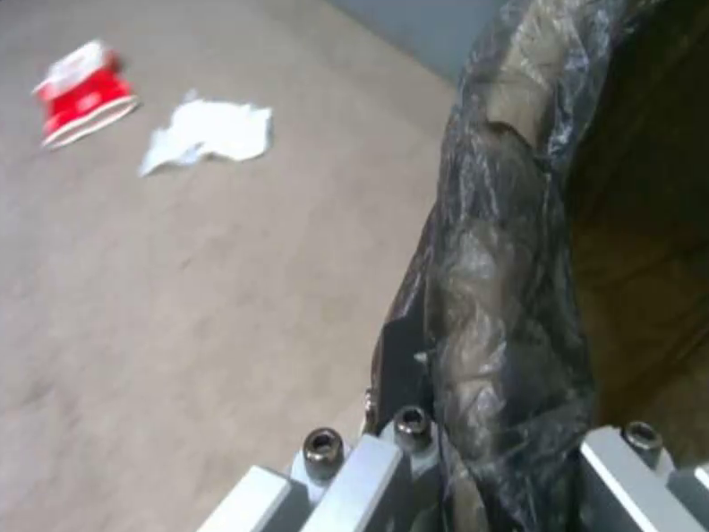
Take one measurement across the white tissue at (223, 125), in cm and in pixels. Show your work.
Actual size ≈ 21.4 cm
Opposite edges: (151, 136), (271, 118)
Apparent size = √((271 − 151)² + (136 − 118)²) = 121 px
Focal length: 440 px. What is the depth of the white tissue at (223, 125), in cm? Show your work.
Distance = focal length × actual size ÷ apparent size = 440 × 21.4 ÷ 121 = 77.8 cm
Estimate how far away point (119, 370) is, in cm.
52.2
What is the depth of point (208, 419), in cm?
47.4
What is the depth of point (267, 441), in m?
0.45
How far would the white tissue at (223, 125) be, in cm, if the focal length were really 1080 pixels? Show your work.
Distance = focal length × actual size ÷ apparent size = 1080 × 21.4 ÷ 121 = 191.0 cm
